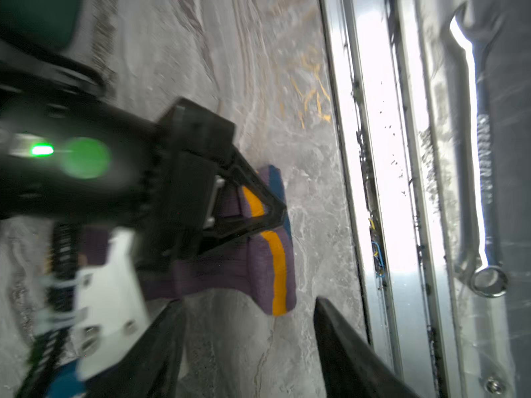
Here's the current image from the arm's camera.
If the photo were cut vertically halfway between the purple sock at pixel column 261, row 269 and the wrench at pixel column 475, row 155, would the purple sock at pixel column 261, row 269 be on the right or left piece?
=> left
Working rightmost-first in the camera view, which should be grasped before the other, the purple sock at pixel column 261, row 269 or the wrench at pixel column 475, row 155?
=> the wrench
